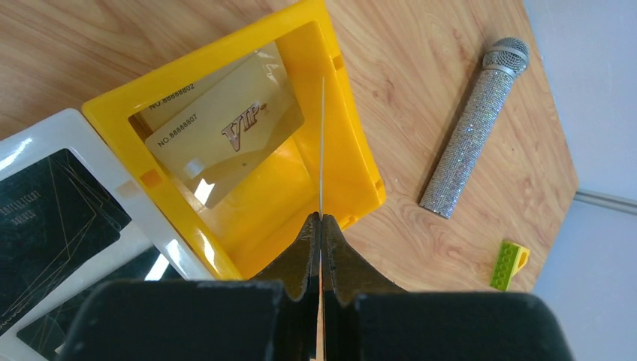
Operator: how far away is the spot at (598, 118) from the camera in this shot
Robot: About 594 millimeters.
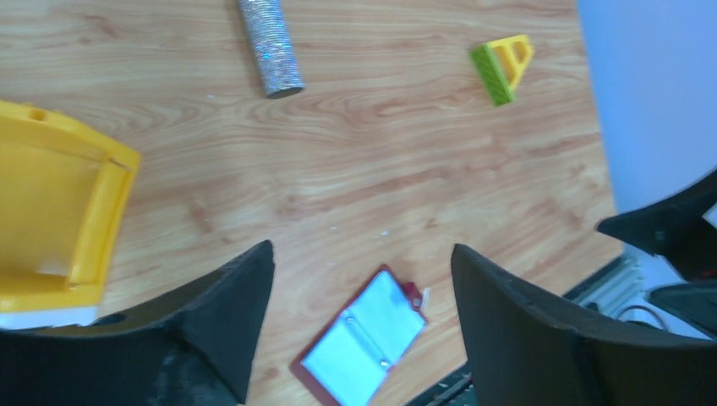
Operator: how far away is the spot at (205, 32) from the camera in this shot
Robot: About 353 millimeters.
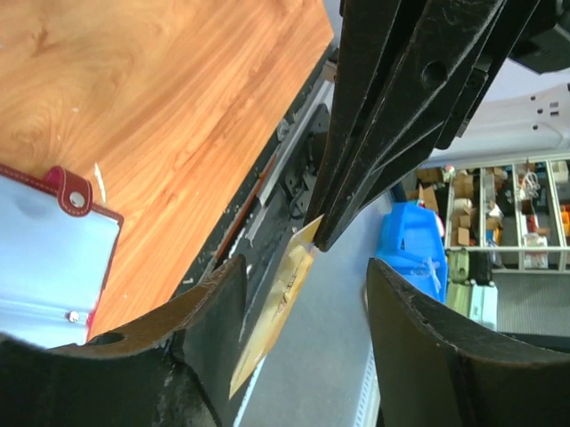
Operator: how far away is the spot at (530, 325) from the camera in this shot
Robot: About 3889 millimeters.
